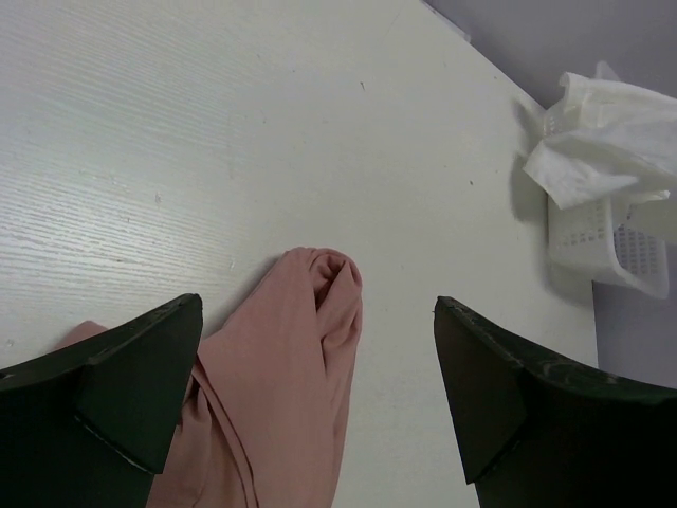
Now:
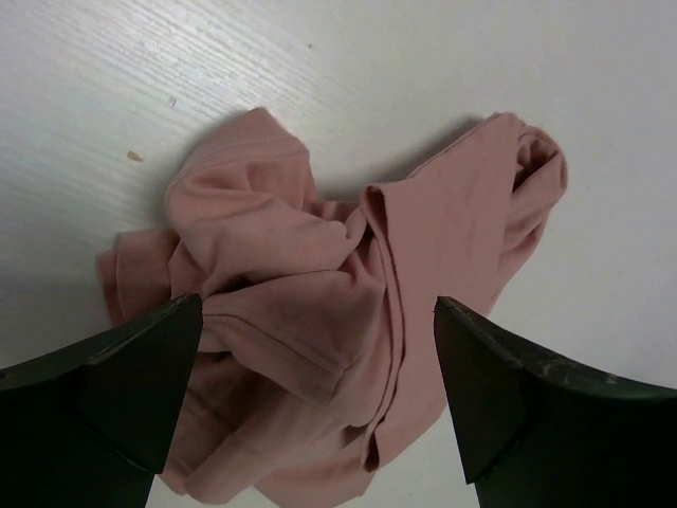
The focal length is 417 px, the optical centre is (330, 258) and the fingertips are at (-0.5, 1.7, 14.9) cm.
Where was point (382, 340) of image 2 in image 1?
[227, 467]
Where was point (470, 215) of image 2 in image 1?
[282, 338]
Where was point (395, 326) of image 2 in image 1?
[235, 452]
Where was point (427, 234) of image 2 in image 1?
[247, 367]
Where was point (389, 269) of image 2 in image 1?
[218, 407]
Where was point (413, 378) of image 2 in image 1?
[273, 487]
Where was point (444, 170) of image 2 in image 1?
[252, 311]
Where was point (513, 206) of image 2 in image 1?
[323, 316]
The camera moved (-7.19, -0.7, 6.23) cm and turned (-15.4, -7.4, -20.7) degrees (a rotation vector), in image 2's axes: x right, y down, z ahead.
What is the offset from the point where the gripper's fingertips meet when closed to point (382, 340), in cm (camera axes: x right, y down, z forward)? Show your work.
In image 1: (227, 467)
Lens distortion: small
Corrected for the turn = (227, 467) rotated by (15.4, 7.4, 20.7) degrees = (247, 305)
Disparity in x = 247 - 382 = -135 px
Pixels from centre = 247 - 330 = -83 px
Depth = (focal length · move right - pixels from centre · move ahead) / disparity = (417 · (-7.19) - (-83) · 6.23) / (-135) = (-2998.23 - (-517.09)) / (-135) = -2481.14 / (-135) = 18.4 cm
Right of the camera = (x - centre x) · depth / focal length = (382 - 330) · 18.4 / 417 = 2.3 cm
Down from the camera = (y - centre y) · depth / focal length = (340 - 258) · 18.4 / 417 = 3.6 cm
Offset = (right, down, depth) - fingertips = (2.3, 3.6, 18.4) - (-0.5, 1.7, 14.9) = (2.8, 1.9, 3.5) cm
If I closed now, would that point be between the fingertips? no
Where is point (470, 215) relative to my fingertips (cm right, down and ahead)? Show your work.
In image 1: (282, 338)
Lens distortion: small
Corrected for the turn = (282, 338) rotated by (15.4, 7.4, 20.7) degrees = (331, 215)
Disparity in x = 331 - 470 = -139 px
Pixels from centre = 331 - 330 = 1 px
Depth = (focal length · move right - pixels from centre · move ahead) / disparity = (417 · (-7.19) - 1 · 6.23) / (-139) = (-2998.23 - 6.23) / (-139) = -3004.46 / (-139) = 21.6 cm
Right of the camera = (x - centre x) · depth / focal length = (470 - 330) · 21.6 / 417 = 7.3 cm
Down from the camera = (y - centre y) · depth / focal length = (215 - 258) · 21.6 / 417 = -2.2 cm
Offset = (right, down, depth) - fingertips = (7.3, -2.2, 21.6) - (-0.5, 1.7, 14.9) = (7.8, -3.9, 6.7) cm
If I closed now, would that point be between the fingertips? no
